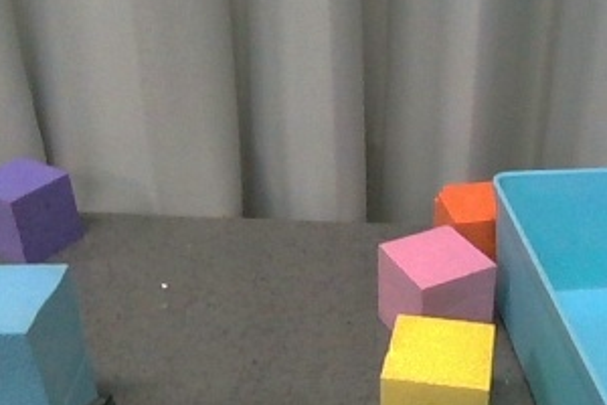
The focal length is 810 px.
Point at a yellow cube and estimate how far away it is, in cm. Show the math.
Location: (438, 367)
Edge pixels: (382, 387), (489, 396)
Apparent size = √((489 − 382)² + (396 − 387)²) = 107 px
True size ≈ 5.8 cm
Depth = focal length × true size / apparent size = 810 × 5.8 / 107 = 43.9 cm
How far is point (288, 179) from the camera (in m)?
0.724
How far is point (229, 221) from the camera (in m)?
0.718
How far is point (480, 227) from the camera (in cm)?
59.6
